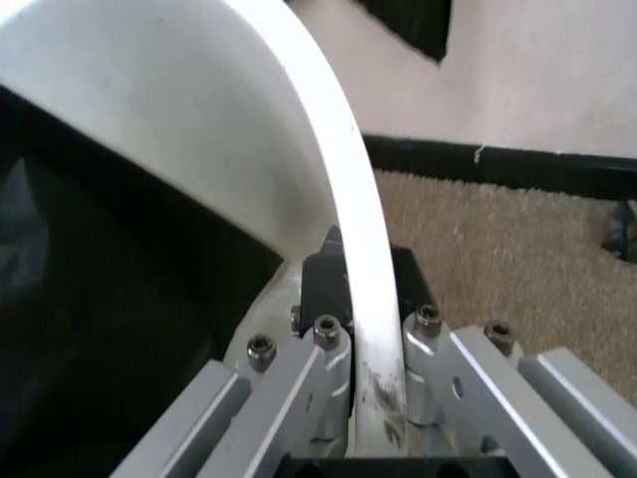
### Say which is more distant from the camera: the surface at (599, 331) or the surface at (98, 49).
surface at (599, 331)

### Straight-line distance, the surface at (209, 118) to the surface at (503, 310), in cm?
35.1

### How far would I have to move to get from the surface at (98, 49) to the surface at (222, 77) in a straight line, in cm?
6.4

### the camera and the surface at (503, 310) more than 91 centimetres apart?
no

